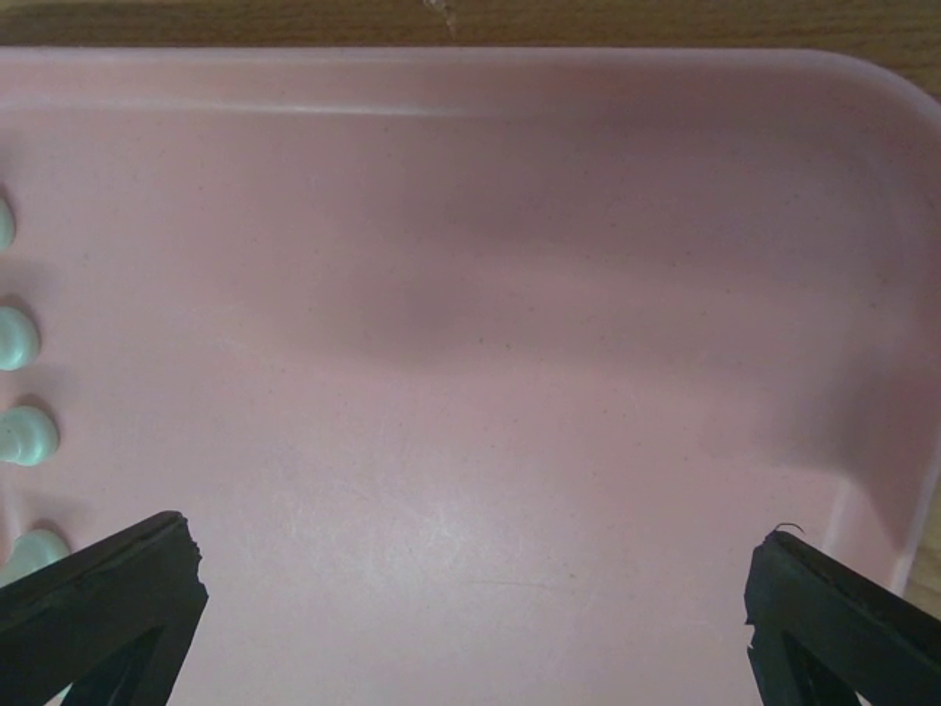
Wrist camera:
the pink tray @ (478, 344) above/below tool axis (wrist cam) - 21 millimeters up
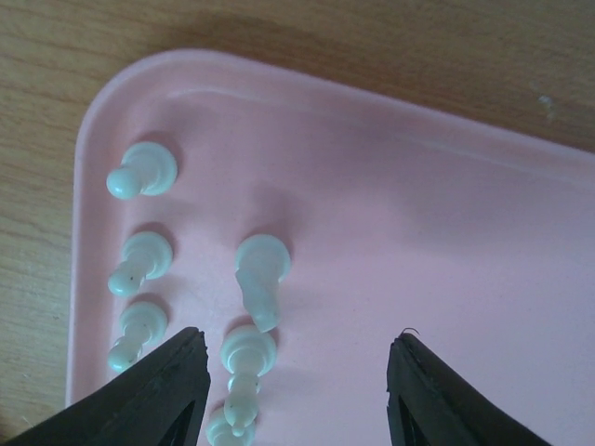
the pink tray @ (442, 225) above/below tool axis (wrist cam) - 20 millimeters up
